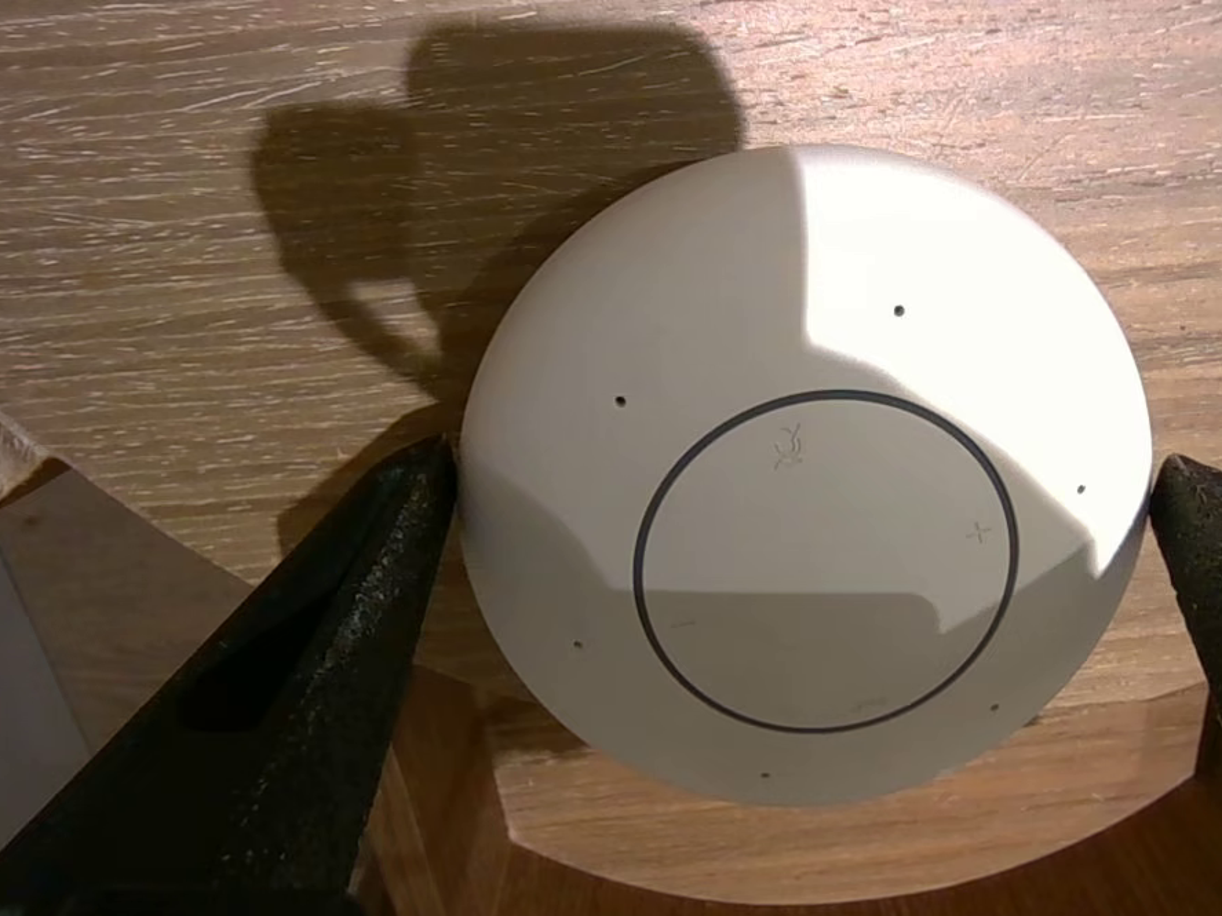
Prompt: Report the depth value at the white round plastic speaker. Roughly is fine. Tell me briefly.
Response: 11 centimeters.

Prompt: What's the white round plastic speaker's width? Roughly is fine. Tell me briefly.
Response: Something like 9 centimeters.

